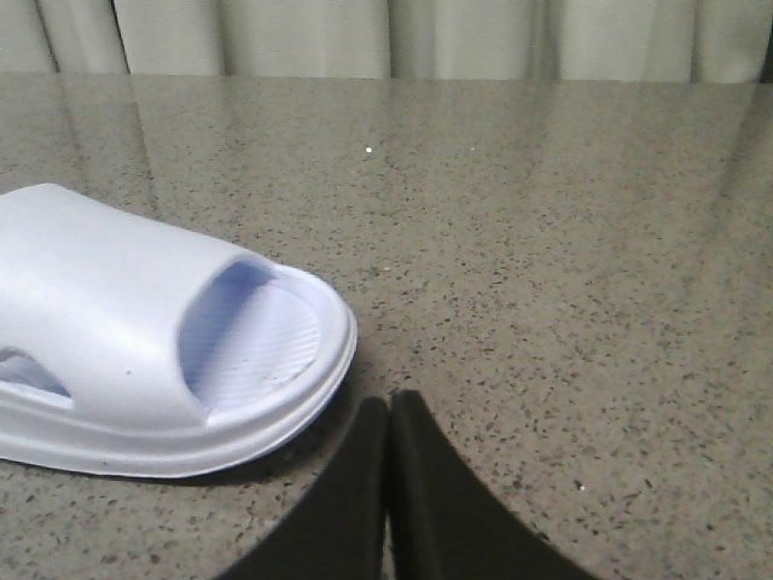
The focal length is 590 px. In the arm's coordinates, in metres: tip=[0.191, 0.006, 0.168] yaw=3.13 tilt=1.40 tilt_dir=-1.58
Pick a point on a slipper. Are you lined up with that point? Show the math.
Slipper: at (133, 338)
Spot straight below the gripper: below the image
Error right in the image: about -0.071 m
Error up in the image: about 0.048 m
Image right, in the arm's axes = (cos(yaw), sin(yaw)) = (cos(3.13), sin(3.13)) = (-1.000, 0.012)
Image up, in the arm's axes = (-sin(yaw), cos(yaw)) = (-0.012, -1.000)
Move = error right * image right + error up * image up = -0.071 * (-1.000, 0.012) + 0.048 * (-0.012, -1.000) = (0.070, -0.049) m
Target = tip + move = (0.191, 0.006) + (0.070, -0.049) = (0.261, -0.043) m
Length of the move = sqrt(0.070^2 + (-0.049)^2) = 0.085 m
Lined up (within 0.02 m)? 0.085 >= 0.02, so no
